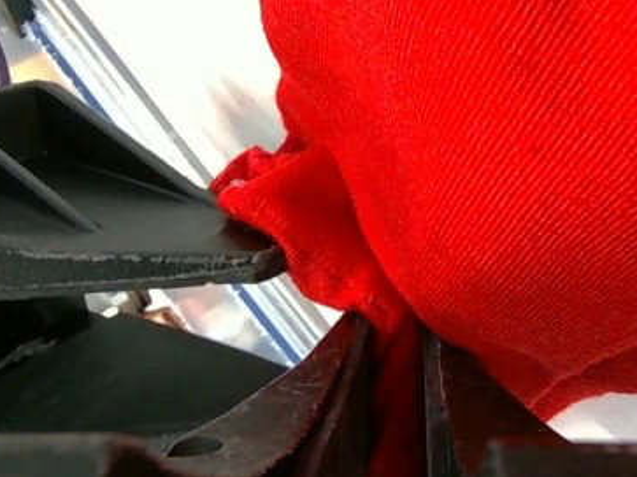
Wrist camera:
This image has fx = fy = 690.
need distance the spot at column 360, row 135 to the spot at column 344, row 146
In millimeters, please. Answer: I get 10 mm.
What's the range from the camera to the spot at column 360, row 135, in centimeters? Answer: The depth is 11.6 cm.
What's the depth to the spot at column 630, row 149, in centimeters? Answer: Around 7.1 cm.
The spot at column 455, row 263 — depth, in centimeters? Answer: I'd estimate 10.2 cm.
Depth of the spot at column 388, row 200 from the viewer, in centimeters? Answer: Estimated at 11.6 cm.
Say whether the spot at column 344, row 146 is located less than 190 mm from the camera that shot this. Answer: yes
